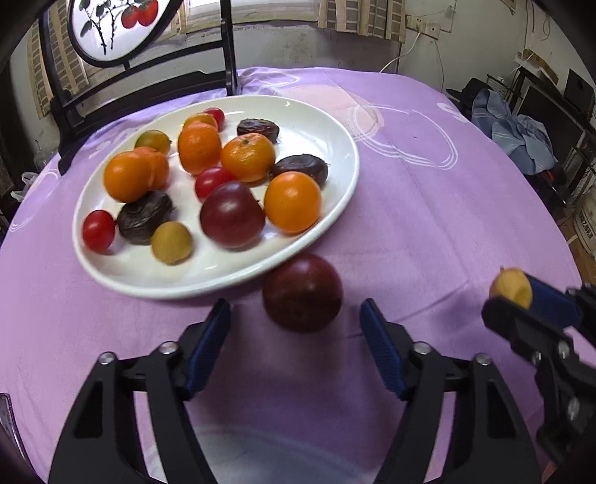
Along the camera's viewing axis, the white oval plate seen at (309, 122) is 21 centimetres out.
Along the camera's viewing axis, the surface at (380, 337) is 9 centimetres out.
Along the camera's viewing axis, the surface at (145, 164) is 13 centimetres out.
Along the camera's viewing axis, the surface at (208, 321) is 9 centimetres out.
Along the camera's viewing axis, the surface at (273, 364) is 11 centimetres out.
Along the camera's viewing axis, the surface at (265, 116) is 23 centimetres out.
